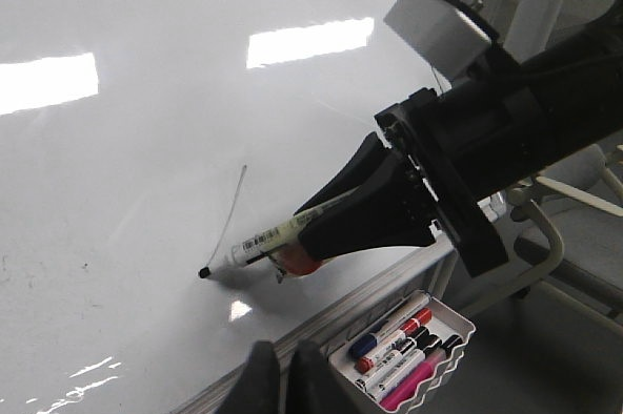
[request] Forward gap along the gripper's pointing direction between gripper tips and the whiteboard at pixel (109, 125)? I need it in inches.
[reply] 8.0 inches
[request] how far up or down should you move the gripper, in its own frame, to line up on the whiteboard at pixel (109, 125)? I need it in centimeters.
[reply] 2.4 centimeters up
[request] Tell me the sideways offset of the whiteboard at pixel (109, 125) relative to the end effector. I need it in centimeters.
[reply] 9.8 centimeters to the left
